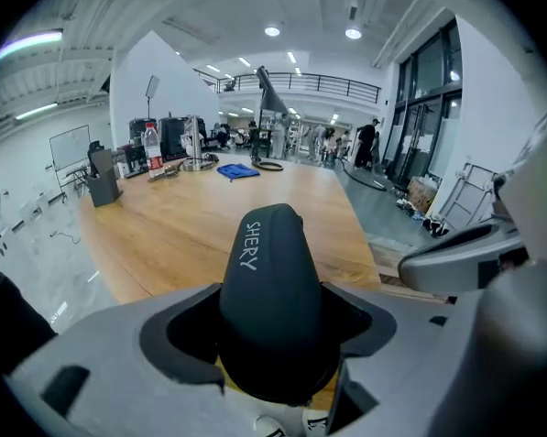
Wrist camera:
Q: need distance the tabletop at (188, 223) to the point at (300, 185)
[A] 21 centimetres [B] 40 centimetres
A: B
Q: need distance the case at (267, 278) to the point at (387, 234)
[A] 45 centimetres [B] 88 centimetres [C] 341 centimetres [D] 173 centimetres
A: D
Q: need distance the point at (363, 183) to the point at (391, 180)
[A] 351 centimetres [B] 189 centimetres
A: B
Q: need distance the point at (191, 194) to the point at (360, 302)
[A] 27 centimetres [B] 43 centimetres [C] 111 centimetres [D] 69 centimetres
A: B
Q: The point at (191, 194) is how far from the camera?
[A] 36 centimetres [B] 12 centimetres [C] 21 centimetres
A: A
